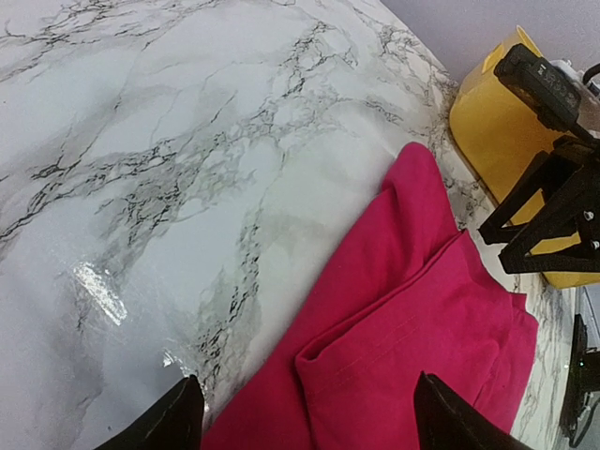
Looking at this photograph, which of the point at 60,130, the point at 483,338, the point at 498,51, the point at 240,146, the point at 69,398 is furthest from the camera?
the point at 498,51

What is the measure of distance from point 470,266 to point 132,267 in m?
0.200

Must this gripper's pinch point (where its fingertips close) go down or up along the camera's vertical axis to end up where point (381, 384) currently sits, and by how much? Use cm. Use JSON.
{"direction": "down", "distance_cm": 2.0}

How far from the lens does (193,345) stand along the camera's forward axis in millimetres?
120

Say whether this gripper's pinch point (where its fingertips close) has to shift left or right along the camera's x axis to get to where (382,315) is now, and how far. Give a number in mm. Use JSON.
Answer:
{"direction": "right", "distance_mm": 36}

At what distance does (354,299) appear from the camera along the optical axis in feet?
0.485

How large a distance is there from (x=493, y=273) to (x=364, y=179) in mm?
157

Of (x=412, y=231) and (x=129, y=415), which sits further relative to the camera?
(x=412, y=231)

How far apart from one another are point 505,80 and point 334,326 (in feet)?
0.561

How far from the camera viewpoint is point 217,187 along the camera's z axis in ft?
0.486

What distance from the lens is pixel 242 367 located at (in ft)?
0.416

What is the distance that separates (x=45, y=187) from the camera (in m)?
0.106

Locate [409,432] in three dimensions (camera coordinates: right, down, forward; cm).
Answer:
(5.4, 10.6, 13.7)

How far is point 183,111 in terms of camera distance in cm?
15.1

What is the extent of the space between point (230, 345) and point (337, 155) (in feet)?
0.426

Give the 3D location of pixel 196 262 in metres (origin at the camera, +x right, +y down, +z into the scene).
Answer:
(-0.048, 0.013, 0.132)

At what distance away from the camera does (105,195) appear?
0.393ft

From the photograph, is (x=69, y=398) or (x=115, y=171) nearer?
(x=69, y=398)

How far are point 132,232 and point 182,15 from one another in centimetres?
15.8

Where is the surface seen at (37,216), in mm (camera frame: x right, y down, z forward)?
(-114, -7, 101)

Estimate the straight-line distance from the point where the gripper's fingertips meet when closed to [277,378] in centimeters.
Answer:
3.3

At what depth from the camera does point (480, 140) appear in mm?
261

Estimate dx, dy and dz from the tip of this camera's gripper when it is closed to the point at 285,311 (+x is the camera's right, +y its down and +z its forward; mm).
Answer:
(-11, -15, 52)

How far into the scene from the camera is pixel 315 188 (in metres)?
0.178

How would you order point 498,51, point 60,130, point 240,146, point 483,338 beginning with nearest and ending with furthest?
point 60,130 → point 240,146 → point 483,338 → point 498,51

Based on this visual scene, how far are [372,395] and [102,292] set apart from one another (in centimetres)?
12.7
